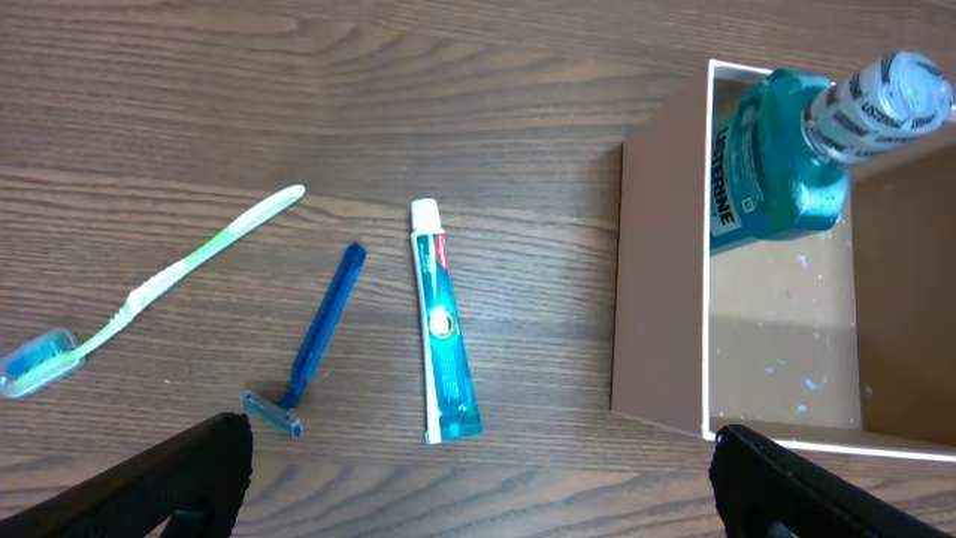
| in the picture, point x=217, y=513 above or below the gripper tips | below |
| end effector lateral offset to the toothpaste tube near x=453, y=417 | 0.6 in left |
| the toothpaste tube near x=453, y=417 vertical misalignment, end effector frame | 5.1 in down |
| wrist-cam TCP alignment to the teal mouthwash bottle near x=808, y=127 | 5.3 in right / 1.5 in up |
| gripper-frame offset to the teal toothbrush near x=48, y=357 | 9.1 in left / 3.3 in down / 5.5 in forward |
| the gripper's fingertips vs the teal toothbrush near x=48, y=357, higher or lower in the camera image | lower |
